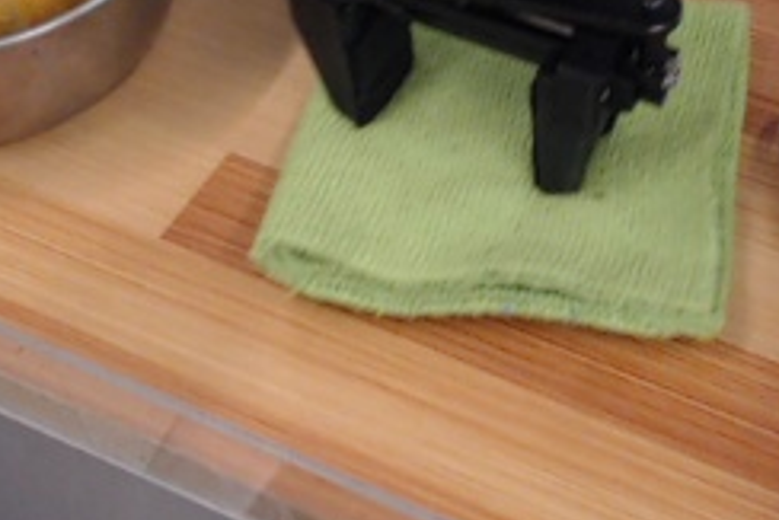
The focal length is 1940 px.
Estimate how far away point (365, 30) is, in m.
0.462
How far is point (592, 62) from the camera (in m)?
0.420
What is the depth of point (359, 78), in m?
0.467
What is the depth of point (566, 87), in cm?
42.1
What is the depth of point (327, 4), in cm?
44.1
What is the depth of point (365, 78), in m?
0.471
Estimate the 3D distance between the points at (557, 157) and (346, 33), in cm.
5.7
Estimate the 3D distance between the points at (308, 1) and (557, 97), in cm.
6.3
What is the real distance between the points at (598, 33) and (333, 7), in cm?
6.3
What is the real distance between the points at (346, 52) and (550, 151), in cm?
5.4
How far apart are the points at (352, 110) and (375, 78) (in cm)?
1.0
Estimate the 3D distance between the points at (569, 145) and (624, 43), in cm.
2.8
